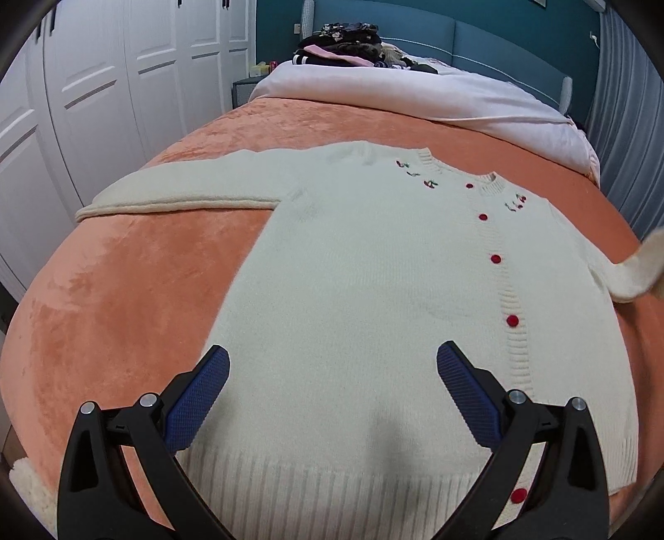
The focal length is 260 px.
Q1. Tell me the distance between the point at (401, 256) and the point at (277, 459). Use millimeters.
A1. 197 mm.

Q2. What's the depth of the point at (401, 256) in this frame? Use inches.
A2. 9.3 in.

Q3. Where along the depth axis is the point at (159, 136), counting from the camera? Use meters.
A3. 0.924 m.

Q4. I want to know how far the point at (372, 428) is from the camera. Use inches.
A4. 5.3 in.

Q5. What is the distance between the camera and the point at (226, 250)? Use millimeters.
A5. 234 mm.

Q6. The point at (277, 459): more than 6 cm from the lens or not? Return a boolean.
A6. True

